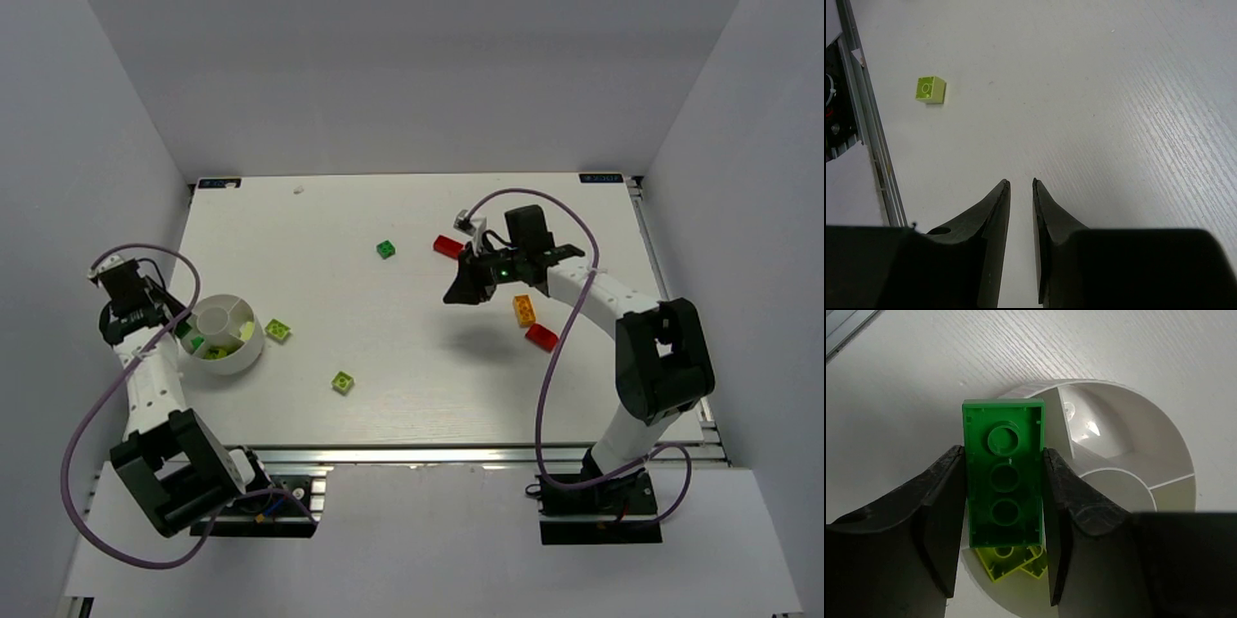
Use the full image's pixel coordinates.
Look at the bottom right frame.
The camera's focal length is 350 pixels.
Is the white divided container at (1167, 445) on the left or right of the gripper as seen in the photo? right
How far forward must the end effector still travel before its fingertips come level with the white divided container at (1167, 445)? 4 cm
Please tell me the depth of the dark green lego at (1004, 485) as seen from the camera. 14 cm
